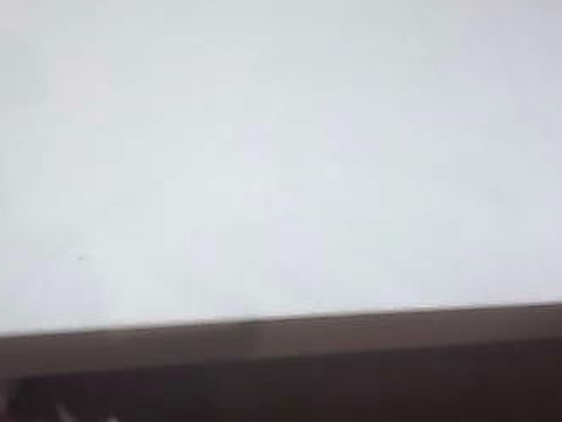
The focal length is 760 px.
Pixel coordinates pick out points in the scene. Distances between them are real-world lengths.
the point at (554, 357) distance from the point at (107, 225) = 0.97 m.
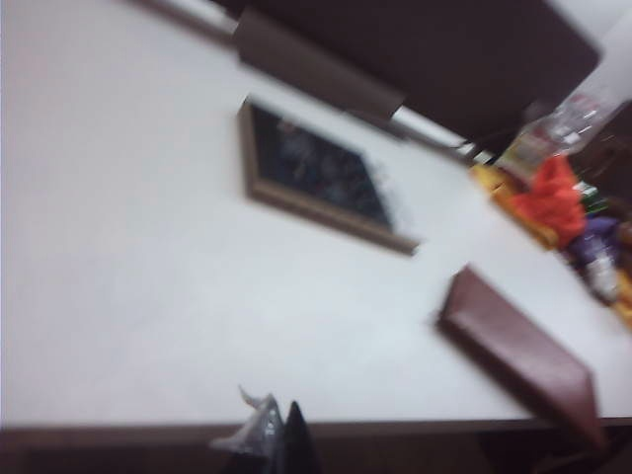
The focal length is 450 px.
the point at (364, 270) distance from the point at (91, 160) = 0.29 m.
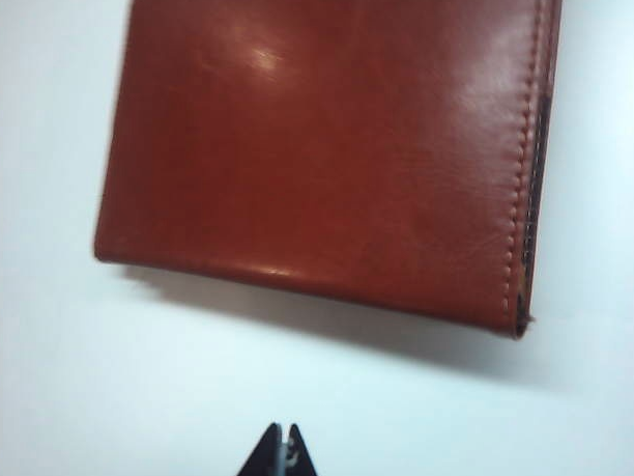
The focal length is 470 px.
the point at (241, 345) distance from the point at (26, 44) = 0.42 m.
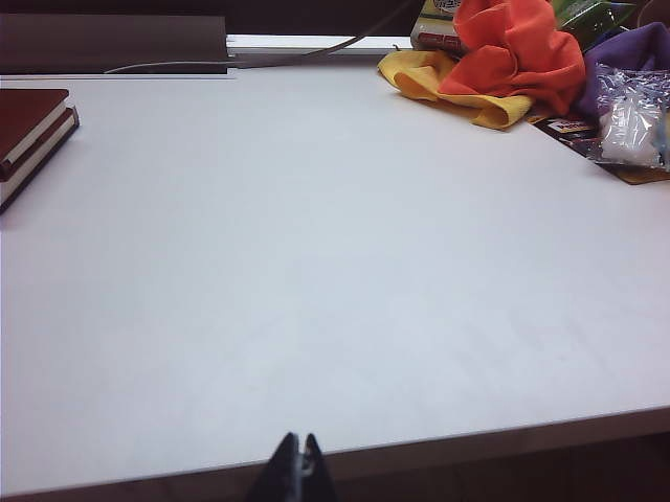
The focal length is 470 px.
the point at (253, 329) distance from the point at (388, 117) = 0.37 m.
